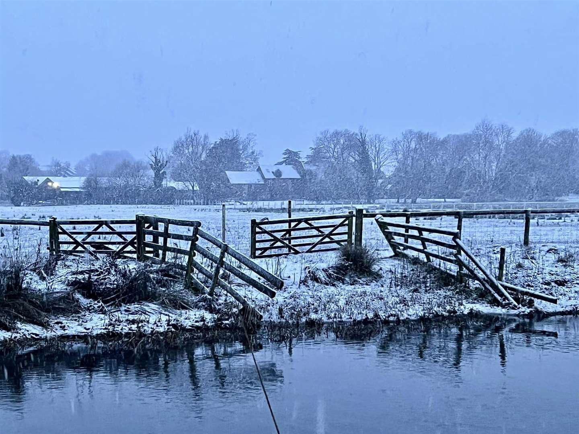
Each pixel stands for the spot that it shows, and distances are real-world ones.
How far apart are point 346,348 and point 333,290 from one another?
3.92 metres

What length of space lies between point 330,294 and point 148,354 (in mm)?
5090

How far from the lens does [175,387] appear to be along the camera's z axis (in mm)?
7832

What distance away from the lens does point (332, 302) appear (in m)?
12.8

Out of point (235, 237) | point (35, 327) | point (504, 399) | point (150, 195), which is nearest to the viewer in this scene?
point (504, 399)

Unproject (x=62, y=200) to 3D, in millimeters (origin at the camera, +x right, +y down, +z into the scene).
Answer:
(-29649, -2131, 75625)

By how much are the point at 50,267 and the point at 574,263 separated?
46.5 ft

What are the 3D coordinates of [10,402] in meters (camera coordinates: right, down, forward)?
(-3.51, 2.34, 7.27)

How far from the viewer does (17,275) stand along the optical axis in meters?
11.1

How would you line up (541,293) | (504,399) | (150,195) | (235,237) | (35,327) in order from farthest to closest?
(150,195) → (235,237) → (541,293) → (35,327) → (504,399)

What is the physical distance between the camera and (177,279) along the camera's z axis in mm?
13352

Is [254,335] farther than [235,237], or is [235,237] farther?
[235,237]

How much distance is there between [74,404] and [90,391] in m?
0.49

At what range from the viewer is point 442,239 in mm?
21562

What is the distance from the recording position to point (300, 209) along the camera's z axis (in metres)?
56.8

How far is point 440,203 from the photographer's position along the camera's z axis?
198 ft

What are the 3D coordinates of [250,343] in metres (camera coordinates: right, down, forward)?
(-0.69, 2.25, 10.25)

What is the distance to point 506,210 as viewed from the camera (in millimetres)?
19969

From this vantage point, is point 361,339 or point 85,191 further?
point 85,191

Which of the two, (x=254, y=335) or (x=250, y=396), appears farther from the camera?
(x=254, y=335)

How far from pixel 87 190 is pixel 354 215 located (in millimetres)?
67957

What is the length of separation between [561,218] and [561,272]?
25.1 metres

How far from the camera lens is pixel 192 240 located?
510 inches
